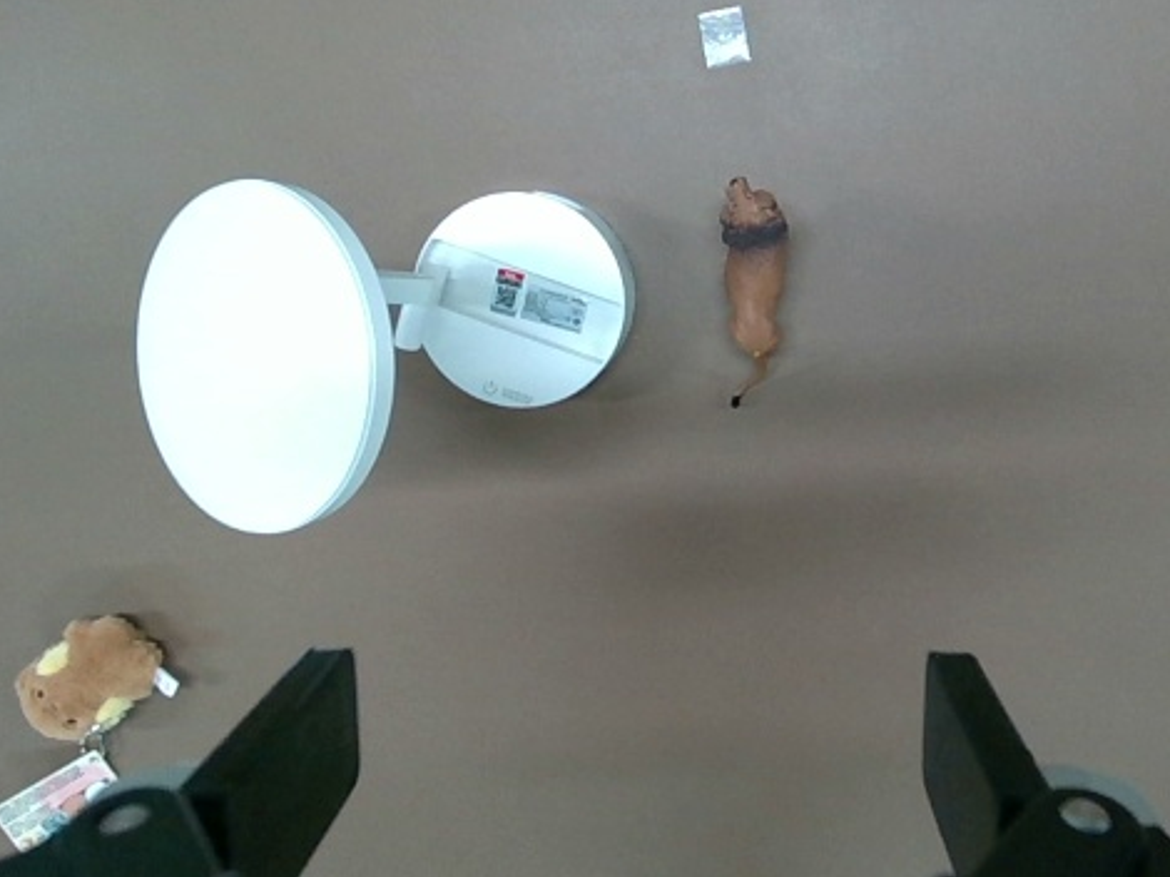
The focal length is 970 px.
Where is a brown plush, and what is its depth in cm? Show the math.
Pixel: (85, 683)
Edges: (37, 730), (137, 629)
Size in pixels = sqrt((137 - 37)**2 + (730 - 629)**2) = 142 px
Real size ~ 8.1 cm
Depth = focal length * real size / size in pixels = 970 * 8.1 / 142 = 55.3 cm
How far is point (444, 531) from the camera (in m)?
0.575
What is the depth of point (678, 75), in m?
0.529
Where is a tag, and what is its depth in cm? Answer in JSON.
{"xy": [31, 815], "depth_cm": 61.9}
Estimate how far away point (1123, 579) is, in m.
0.547
